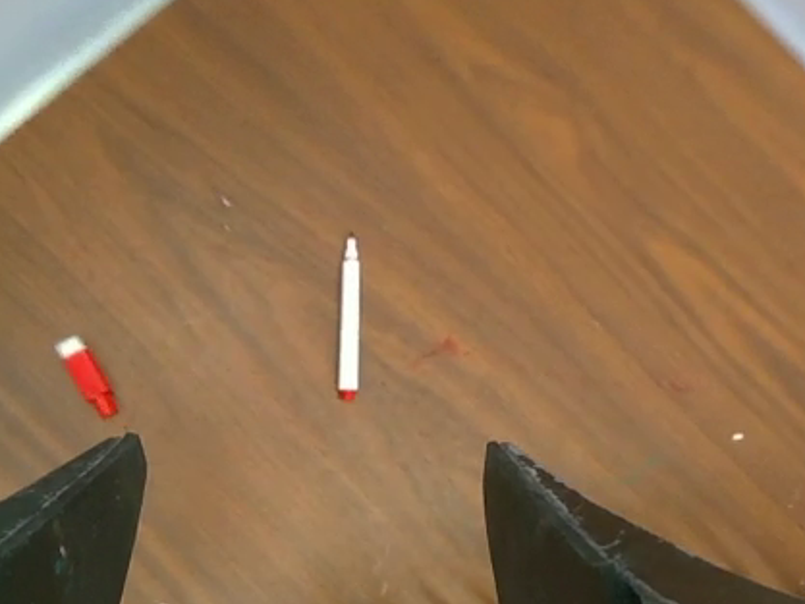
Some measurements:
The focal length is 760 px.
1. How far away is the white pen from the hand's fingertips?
251 mm
